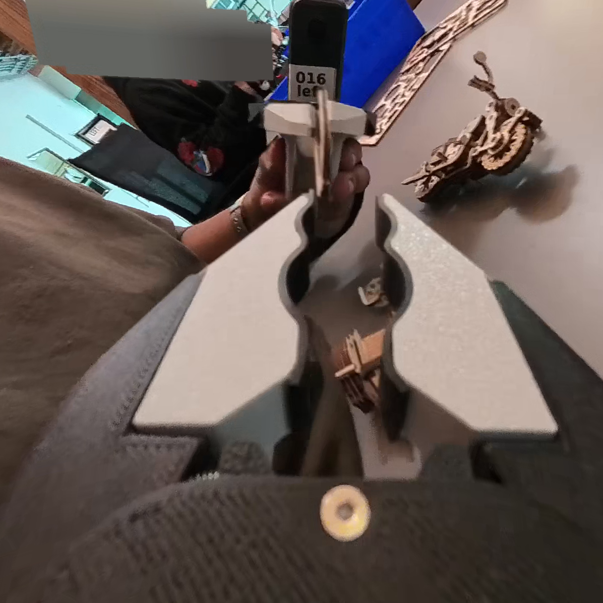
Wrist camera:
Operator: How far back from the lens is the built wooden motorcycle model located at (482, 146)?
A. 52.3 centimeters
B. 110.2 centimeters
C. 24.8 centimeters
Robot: C.
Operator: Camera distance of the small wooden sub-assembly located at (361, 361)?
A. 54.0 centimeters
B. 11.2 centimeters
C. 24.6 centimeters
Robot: C.
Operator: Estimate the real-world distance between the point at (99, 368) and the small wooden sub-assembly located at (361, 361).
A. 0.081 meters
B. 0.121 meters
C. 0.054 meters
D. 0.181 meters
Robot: D.
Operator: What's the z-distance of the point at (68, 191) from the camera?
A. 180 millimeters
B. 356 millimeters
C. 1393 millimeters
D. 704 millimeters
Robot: B.
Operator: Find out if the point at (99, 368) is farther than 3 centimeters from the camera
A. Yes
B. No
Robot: A.
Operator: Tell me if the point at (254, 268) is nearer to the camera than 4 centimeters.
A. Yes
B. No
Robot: B.
